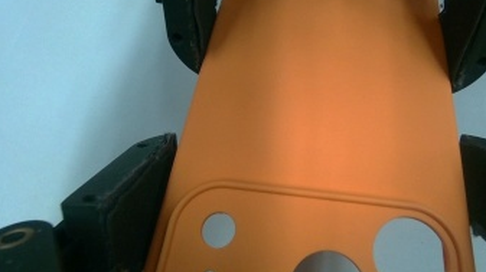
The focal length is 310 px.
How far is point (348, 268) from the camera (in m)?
0.146
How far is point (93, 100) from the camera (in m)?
0.173
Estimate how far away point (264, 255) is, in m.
0.068
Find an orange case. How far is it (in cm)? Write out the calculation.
Location: (319, 148)
Edge pixels: (185, 128), (456, 128)
Size in the image = 456 − 185 = 271 px
True size ≈ 7.2 cm
Distance from the camera = focal length × true size ÷ size in the image = 310 × 7.2 ÷ 271 = 8.2 cm
